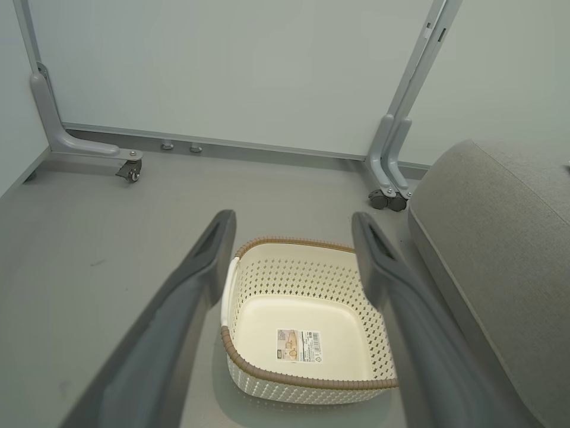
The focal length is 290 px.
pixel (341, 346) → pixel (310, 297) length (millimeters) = 108
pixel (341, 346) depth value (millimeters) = 553
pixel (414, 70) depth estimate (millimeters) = 826
